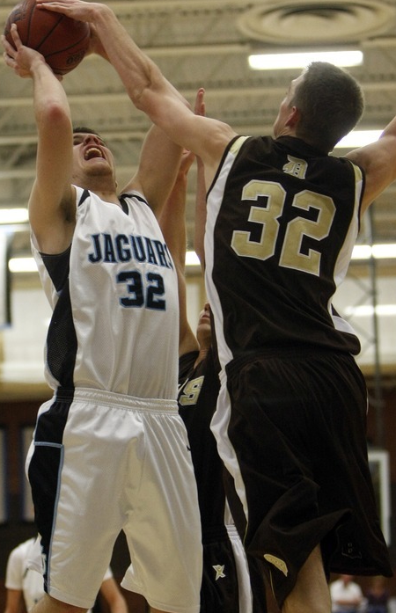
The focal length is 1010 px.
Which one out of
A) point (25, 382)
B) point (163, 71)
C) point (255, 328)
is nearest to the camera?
point (255, 328)

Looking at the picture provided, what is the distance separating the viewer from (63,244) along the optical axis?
3.94 m

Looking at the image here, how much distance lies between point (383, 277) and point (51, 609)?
21199mm

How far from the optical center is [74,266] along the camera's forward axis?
387cm

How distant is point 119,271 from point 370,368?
813 inches

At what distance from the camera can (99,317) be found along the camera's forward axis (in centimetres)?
382

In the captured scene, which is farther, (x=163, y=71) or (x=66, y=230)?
(x=163, y=71)

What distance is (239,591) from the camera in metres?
4.28

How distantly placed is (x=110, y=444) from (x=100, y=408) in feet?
0.51

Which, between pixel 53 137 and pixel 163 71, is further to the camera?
pixel 163 71

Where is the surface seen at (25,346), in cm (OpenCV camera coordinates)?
(-404, 95, 2373)

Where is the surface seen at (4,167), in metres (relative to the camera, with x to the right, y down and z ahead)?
(-3.70, -2.66, 19.36)

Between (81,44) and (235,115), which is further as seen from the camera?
(235,115)

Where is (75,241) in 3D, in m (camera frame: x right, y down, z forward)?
(-0.47, -0.25, 3.90)

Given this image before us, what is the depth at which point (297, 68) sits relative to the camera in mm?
14887

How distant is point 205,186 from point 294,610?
161 centimetres

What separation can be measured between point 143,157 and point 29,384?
19.9 meters

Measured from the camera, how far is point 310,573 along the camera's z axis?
10.3ft

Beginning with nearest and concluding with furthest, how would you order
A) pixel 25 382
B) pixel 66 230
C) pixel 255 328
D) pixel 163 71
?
pixel 255 328
pixel 66 230
pixel 163 71
pixel 25 382

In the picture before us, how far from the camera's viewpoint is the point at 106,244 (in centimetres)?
392

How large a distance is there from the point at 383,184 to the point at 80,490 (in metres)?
1.59

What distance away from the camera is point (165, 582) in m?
3.79

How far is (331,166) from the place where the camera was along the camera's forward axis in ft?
11.7
